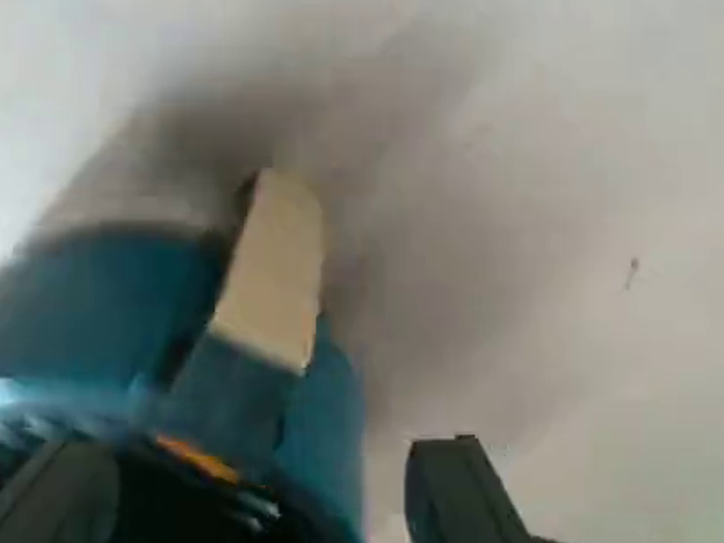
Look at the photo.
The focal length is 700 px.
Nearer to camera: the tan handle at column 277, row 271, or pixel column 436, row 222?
the tan handle at column 277, row 271
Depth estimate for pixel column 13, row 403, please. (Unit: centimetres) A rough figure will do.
about 23 centimeters
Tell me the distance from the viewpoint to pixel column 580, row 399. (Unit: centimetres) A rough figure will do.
about 40 centimeters
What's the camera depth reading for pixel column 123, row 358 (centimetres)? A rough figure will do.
about 24 centimeters
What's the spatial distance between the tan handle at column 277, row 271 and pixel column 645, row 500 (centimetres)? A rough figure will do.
about 32 centimeters
